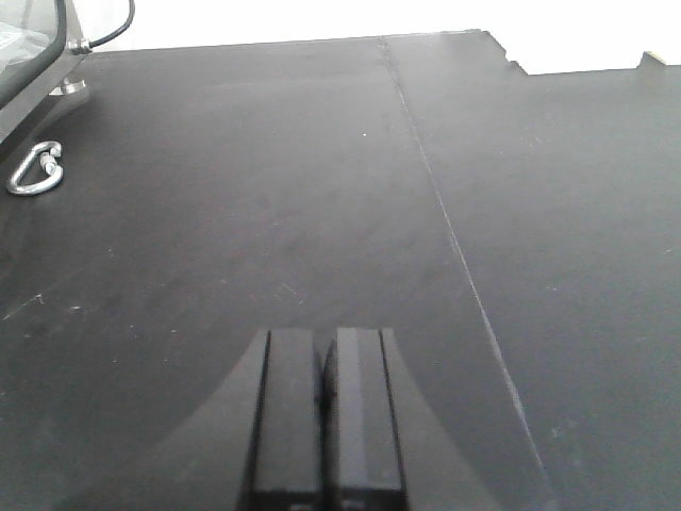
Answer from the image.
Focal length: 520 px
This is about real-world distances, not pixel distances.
As the crow flies, the point at column 39, row 170 to the point at column 286, row 377 is 18.3 in.
Out of the point at column 39, row 170 and the point at column 223, row 105, closest to the camera is the point at column 39, row 170.
The distance from the camera to the point at column 223, row 488 is 2.6 in.
Seen from the camera, the point at column 245, row 291 lies further off than the point at column 515, row 404 by about 3.0 in.
Comparing how far the point at column 264, row 49 and the point at column 286, row 377 are from the camera, the nearer is the point at column 286, row 377.
